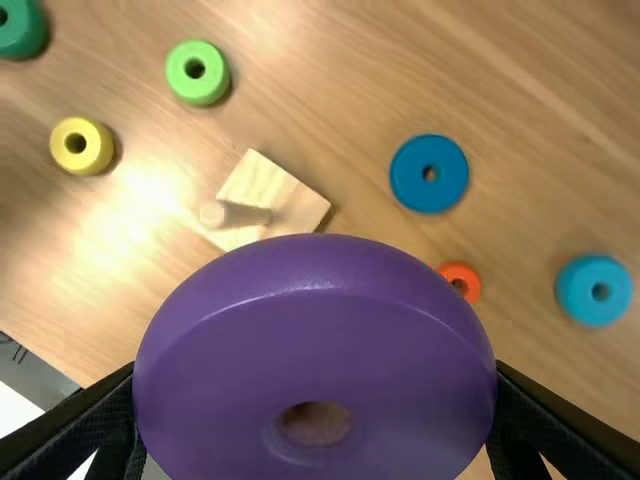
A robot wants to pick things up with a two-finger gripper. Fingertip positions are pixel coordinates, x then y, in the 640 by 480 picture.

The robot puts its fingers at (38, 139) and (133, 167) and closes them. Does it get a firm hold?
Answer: Yes

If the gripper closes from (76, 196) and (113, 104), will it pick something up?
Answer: Yes

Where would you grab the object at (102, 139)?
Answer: [[76, 186], [99, 109]]

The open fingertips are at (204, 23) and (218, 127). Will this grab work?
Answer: Yes

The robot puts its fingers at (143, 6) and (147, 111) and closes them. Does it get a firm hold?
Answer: No

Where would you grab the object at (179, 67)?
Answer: [[168, 102], [234, 52]]

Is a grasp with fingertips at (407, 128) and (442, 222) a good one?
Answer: Yes

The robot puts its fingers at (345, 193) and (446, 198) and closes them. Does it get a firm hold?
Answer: No

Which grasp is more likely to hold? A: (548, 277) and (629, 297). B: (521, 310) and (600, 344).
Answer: A

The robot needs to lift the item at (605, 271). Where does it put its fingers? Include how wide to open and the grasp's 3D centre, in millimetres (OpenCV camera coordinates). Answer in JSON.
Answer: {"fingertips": [[575, 332], [600, 242]], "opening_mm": 84, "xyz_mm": [247, 41, 346]}

